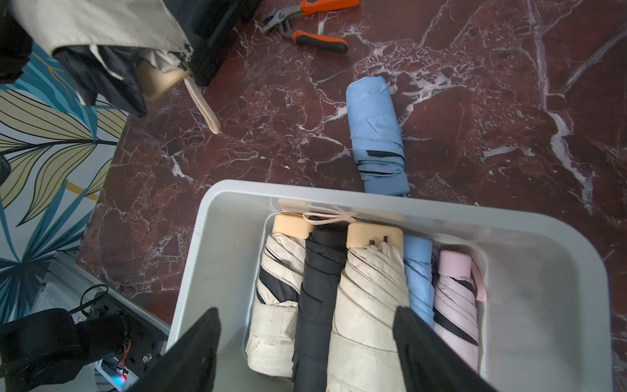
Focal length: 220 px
(1) State whether the storage box near (220, 210) appears left or right of the gripper.
a. right b. left
Solution: b
(2) what's the forward distance to the storage box near (220, 210) from the fingertips along the tool axis
a. 135 mm b. 44 mm c. 237 mm d. 77 mm
Solution: a
